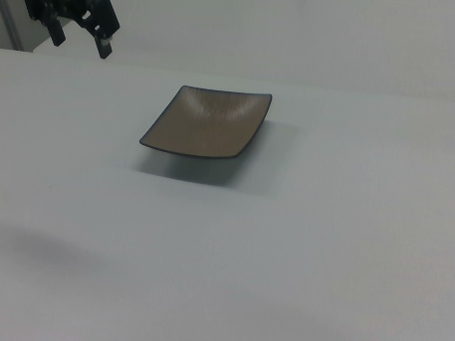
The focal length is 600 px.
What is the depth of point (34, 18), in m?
0.902
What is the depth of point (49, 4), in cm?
84.8
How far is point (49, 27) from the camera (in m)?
0.905
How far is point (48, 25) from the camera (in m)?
0.899
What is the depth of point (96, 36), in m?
0.850
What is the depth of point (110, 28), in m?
0.839
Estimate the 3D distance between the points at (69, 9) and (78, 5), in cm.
1.4
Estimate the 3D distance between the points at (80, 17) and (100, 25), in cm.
3.2
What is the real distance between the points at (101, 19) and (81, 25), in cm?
4.0
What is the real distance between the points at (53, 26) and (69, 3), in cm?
8.3
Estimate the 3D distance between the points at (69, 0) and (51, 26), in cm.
8.7
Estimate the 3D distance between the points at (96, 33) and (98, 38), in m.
0.008
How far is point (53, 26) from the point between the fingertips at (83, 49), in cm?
5.6
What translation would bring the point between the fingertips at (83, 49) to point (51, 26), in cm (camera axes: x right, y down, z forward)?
-4.7, -3.4, -0.6
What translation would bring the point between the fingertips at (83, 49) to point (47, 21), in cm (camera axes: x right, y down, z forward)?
-5.0, -3.9, -1.9
